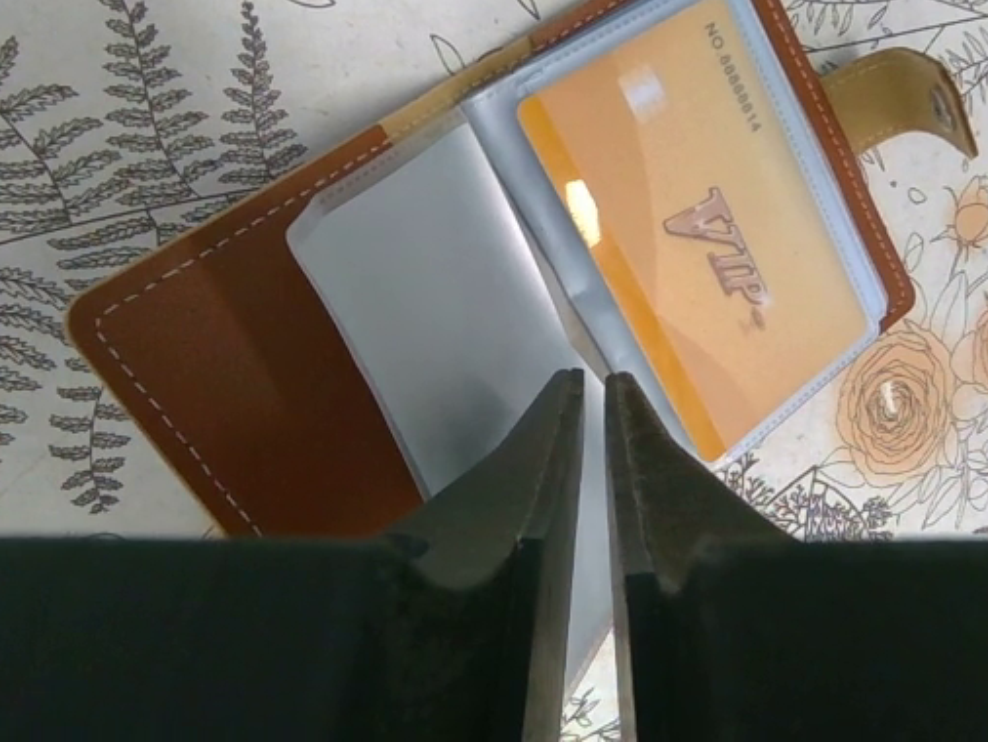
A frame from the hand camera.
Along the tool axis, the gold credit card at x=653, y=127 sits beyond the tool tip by 5.1 centimetres.
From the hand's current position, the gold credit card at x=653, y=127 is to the right.
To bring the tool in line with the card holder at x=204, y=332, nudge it left.
